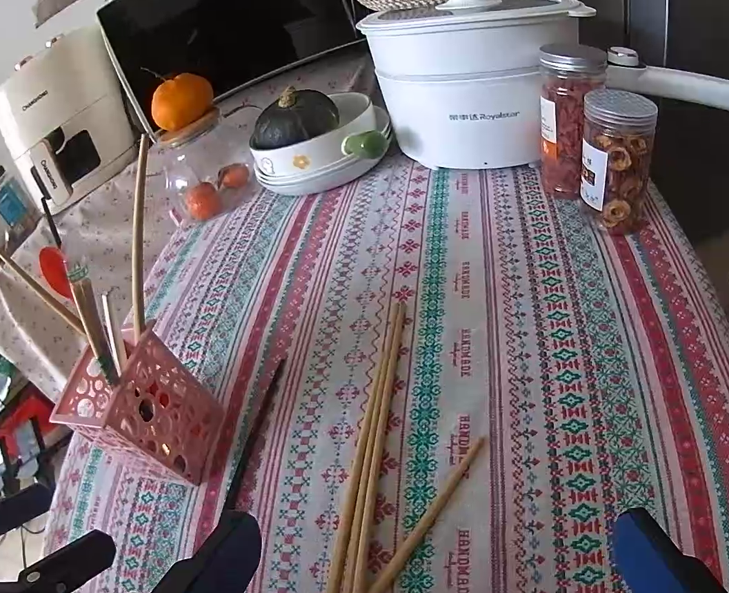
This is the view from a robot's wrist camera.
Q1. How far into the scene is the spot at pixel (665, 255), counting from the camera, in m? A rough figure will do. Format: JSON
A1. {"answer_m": 0.29}

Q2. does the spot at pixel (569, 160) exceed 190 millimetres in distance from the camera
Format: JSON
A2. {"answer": true}

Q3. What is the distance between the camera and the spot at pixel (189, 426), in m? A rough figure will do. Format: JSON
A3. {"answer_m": 0.27}

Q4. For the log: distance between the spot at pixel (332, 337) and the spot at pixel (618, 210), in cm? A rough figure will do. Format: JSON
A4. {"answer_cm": 25}

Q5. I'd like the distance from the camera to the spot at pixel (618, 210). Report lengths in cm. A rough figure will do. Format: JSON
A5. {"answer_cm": 30}

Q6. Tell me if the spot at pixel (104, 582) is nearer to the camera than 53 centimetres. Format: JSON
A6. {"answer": true}

